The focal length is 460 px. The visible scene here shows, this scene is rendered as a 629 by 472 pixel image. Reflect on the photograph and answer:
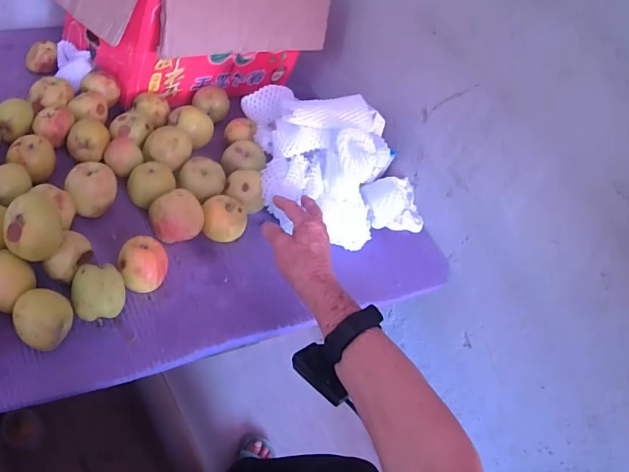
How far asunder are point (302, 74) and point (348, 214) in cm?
50.1

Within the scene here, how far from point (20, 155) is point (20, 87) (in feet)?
0.835

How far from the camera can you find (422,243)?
802mm

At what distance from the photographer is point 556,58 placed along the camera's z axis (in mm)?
595

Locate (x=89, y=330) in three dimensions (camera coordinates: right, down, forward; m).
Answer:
(-0.231, 0.097, 0.423)

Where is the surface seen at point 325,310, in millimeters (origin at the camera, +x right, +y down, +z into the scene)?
(12, 72, 443)

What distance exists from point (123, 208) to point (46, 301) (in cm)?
20.1

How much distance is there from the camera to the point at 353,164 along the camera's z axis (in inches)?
24.36

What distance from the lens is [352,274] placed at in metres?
0.659

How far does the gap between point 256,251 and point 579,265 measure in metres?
0.496

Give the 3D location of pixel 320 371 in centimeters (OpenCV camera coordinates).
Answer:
(0.8, 13.4, 44.3)

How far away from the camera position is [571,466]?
60.6 centimetres

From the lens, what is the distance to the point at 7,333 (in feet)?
1.231

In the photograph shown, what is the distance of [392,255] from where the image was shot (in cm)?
73.7

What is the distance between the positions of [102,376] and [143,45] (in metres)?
0.479

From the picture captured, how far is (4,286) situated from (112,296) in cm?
11.3

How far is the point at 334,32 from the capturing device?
95.6cm

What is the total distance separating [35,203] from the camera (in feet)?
1.256
